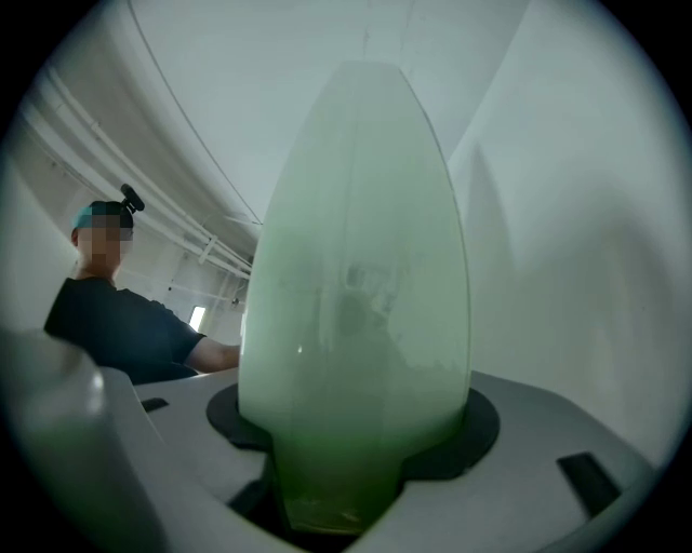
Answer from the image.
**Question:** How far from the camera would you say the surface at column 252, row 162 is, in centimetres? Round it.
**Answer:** 80

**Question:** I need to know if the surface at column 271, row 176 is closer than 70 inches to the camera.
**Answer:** Yes.

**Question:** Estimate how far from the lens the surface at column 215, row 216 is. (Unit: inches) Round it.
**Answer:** 76

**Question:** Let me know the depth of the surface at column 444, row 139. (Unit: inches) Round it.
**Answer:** 16

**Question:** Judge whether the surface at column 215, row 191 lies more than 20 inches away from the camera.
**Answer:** Yes.

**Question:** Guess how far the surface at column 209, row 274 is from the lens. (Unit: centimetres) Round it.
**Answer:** 252

